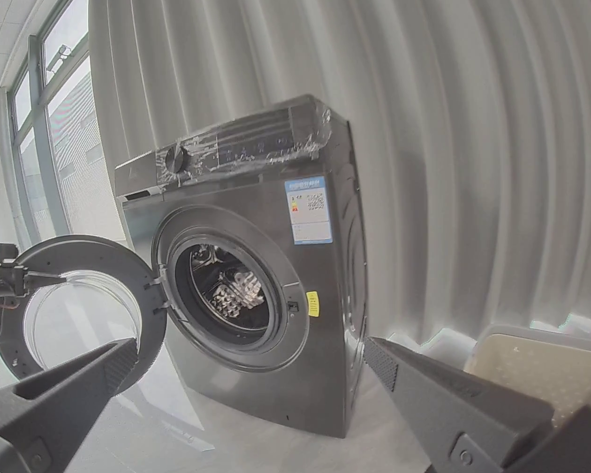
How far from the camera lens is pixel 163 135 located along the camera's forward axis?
0.905 meters

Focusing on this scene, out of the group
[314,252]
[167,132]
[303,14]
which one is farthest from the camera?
[167,132]

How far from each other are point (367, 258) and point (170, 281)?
1.998 ft

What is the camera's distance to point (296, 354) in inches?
20.53

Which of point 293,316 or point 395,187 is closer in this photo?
point 293,316

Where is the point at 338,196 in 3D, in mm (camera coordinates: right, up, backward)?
(75, 68, -416)

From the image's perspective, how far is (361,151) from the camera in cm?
71.3

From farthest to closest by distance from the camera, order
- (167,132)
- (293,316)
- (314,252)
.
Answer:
(167,132) > (293,316) > (314,252)

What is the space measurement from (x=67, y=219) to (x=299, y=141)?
2.735 metres

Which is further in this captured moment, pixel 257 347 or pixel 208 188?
pixel 257 347

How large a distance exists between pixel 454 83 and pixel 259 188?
0.713 meters

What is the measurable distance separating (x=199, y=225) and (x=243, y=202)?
0.456 ft

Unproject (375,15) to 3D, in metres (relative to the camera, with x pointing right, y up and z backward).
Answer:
(0.282, 0.674, -0.579)

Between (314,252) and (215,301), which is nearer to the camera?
(314,252)

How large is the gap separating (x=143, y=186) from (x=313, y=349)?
1.782 feet

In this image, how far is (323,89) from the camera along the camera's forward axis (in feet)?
2.409

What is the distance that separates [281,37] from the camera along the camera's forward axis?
681 millimetres

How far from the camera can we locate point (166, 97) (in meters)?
0.851

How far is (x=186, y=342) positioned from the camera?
67.0cm

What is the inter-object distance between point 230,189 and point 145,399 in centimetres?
89.8

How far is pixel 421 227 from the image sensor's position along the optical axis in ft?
2.487

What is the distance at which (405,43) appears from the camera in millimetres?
558

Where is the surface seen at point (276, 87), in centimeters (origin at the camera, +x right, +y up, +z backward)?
(-5.0, 52.2, -76.7)
